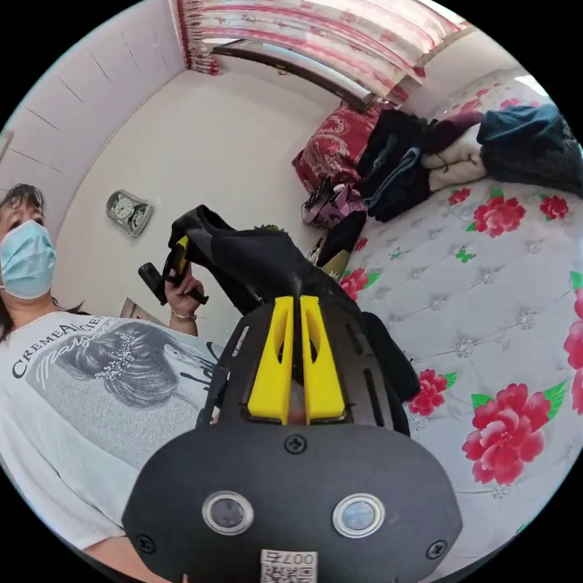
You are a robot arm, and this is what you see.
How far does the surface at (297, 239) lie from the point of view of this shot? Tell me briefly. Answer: The surface at (297, 239) sits 1484 mm from the camera.
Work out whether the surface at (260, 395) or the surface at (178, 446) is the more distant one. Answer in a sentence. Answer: Seen from the camera, of the surface at (260, 395) and the surface at (178, 446) the further one is the surface at (260, 395).
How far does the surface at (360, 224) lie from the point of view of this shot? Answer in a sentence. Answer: Seen from the camera, the surface at (360, 224) lies at a depth of 872 mm.
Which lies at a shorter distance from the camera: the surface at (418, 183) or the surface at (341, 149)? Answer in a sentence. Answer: Between the surface at (418, 183) and the surface at (341, 149), the lens is nearest to the surface at (418, 183).
